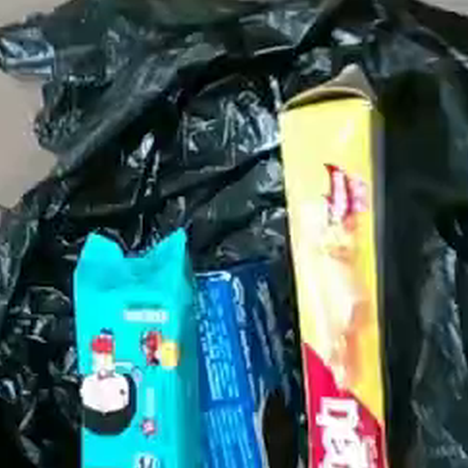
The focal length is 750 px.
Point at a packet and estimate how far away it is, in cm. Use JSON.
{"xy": [328, 126], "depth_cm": 27.4}
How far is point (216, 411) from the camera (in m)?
0.341
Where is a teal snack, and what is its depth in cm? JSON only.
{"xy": [135, 303], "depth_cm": 30.5}
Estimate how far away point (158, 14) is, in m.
0.357
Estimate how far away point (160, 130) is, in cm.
37.1
